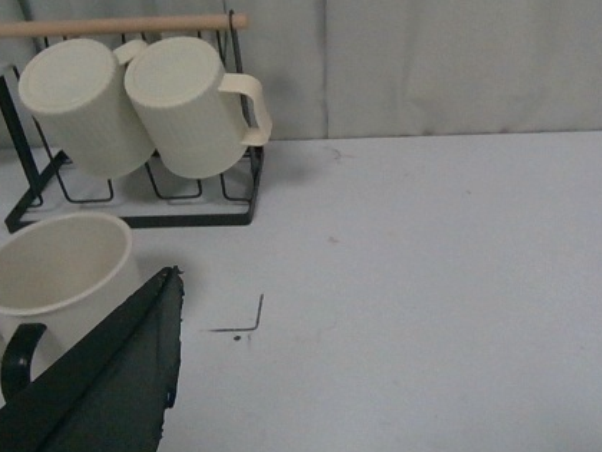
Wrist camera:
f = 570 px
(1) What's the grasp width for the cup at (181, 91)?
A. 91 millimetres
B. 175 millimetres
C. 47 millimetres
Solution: A
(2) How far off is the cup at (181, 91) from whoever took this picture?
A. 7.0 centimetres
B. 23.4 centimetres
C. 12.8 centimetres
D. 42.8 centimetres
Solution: D
